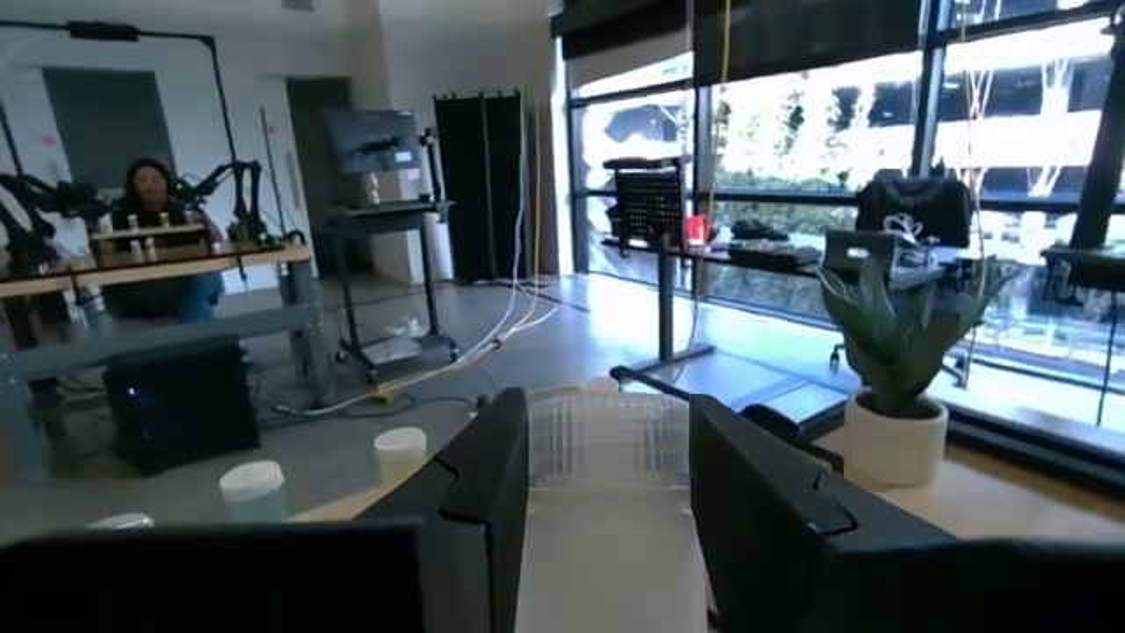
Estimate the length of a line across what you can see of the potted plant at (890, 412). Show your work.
Physical size ≈ 19.7 cm
Edge pixels: (880, 480), (909, 298)
Size in pixels = √((909 − 880)² + (480 − 298)²) = 184 px
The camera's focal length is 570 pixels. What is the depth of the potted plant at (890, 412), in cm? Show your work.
Depth = focal length × physical size ÷ size in pixels = 570 × 19.7 ÷ 184 = 61.0 cm
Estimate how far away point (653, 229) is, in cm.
266.8
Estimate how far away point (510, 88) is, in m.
4.895
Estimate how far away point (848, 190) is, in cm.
341.6
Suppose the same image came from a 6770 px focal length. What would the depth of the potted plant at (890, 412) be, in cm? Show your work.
Depth = focal length × physical size ÷ size in pixels = 6770 × 19.7 ÷ 184 = 724.8 cm
